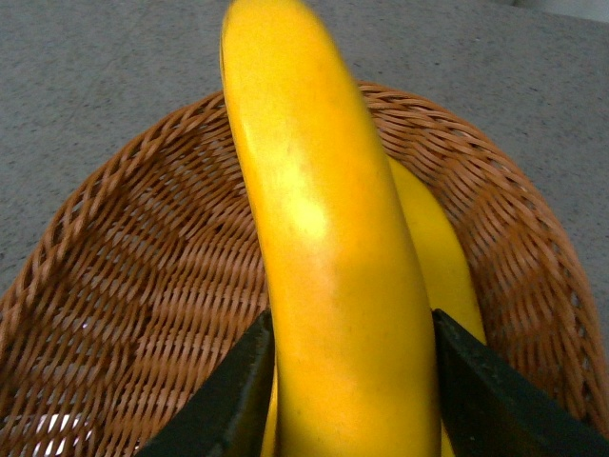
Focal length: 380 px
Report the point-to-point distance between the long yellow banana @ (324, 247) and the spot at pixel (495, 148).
17.4 centimetres
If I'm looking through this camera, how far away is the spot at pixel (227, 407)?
6.5 centimetres
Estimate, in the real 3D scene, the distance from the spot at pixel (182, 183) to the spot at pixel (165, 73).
15.8 centimetres
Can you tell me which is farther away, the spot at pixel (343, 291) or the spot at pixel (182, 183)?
The spot at pixel (182, 183)
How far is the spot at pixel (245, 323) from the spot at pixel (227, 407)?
15.8 centimetres
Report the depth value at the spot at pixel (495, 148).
20.9 centimetres
